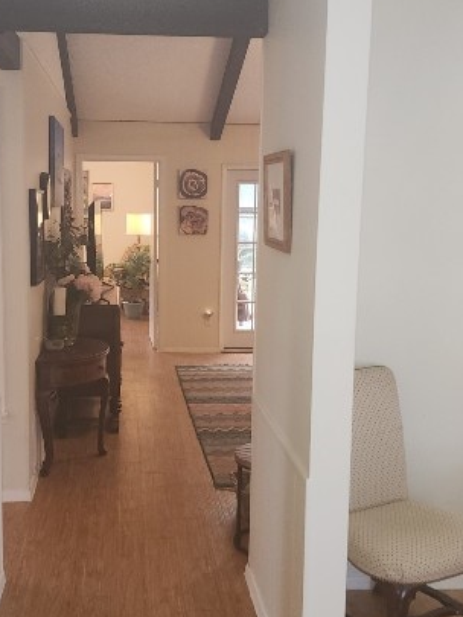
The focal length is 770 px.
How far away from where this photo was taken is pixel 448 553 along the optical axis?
2.63 meters

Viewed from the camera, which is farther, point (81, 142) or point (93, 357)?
point (81, 142)

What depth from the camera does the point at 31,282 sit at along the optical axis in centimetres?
399

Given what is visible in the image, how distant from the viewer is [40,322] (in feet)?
14.9

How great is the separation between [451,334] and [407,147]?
2.53 feet

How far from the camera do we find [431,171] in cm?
308

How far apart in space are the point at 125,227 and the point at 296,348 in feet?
26.8

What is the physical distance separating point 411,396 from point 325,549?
1.06m

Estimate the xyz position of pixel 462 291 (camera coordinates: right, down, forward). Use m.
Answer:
(0.92, -0.07, 3.17)

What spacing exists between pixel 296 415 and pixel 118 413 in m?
3.25

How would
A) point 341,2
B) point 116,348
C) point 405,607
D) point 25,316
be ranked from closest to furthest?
point 341,2
point 405,607
point 25,316
point 116,348

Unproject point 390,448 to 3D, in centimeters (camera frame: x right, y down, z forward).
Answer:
(60, 54, 300)

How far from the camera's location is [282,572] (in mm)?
2658

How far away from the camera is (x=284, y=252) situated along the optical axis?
8.55 feet

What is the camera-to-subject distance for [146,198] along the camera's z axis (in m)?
10.7

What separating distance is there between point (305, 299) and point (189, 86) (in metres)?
4.66

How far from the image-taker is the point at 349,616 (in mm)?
2852

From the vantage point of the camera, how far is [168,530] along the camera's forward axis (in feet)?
12.3

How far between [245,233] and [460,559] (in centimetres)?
555

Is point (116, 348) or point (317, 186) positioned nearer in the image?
point (317, 186)

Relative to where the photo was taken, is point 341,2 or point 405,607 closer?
point 341,2

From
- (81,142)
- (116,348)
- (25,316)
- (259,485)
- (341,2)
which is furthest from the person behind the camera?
(81,142)

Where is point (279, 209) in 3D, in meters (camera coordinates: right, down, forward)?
(0.16, -0.34, 2.65)
